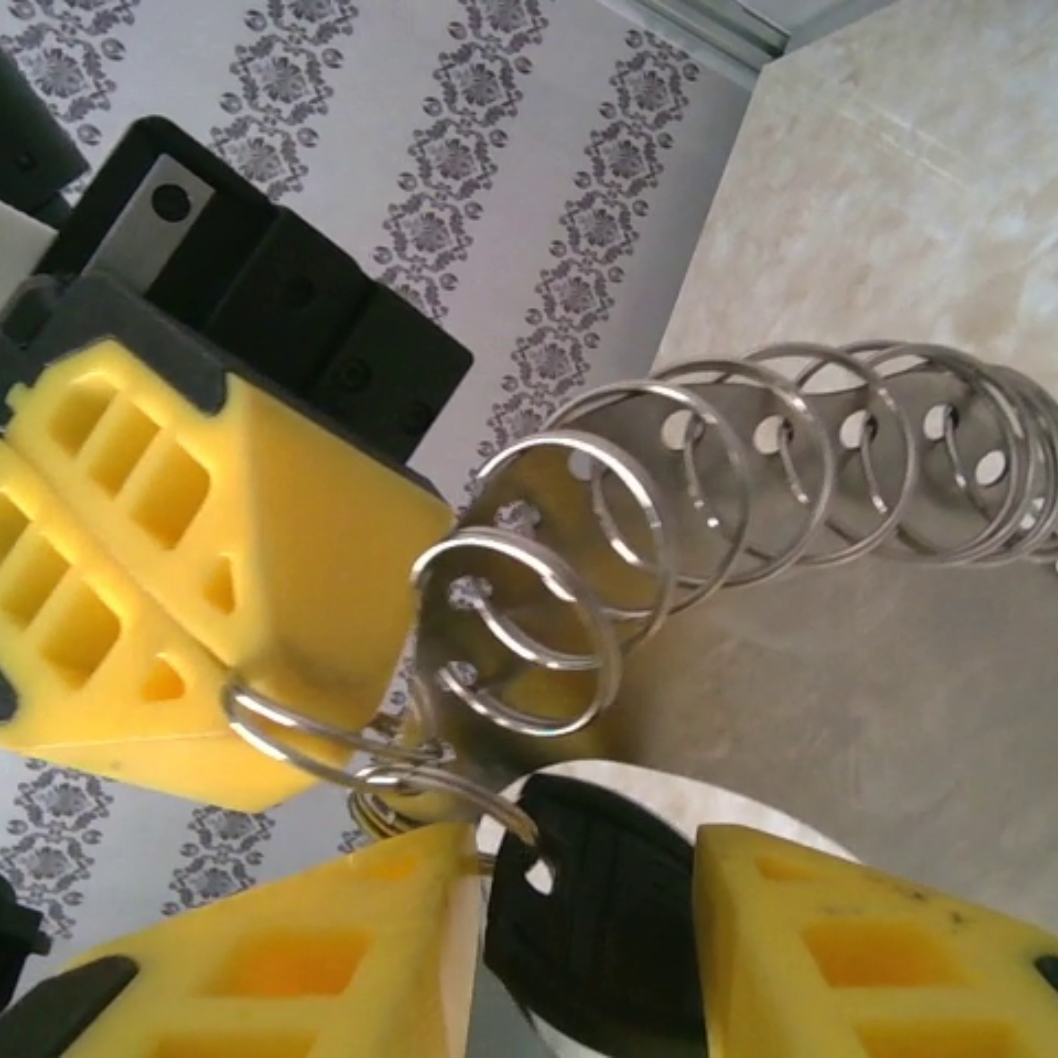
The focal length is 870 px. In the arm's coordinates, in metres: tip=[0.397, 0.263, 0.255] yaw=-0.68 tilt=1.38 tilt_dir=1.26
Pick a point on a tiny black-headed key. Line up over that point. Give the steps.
Tiny black-headed key: pixel (594, 953)
Going straight down, the gripper lands at: (588, 865)
Error right in the image ≈ -0.005 m
Error up in the image ≈ -0.007 m
Image right, in the arm's axes = (cos(yaw), sin(yaw)) = (cos(-0.68), sin(-0.68)) = (0.778, -0.629)
Image up, in the arm's axes = (-sin(yaw), cos(yaw)) = (0.629, 0.778)
Move = error right × image right + error up × image up = -0.005 × (0.778, -0.629) + (-0.007) × (0.629, 0.778) = (-0.008, -0.002) m
Target = tip + move = (0.397, 0.263) + (-0.008, -0.002) = (0.389, 0.261) m
Distance to move = √((-0.008)² + (-0.002)²) = 0.008 m
Lined up to begin with (within 0.02 m)? 0.008 < 0.02, so yes
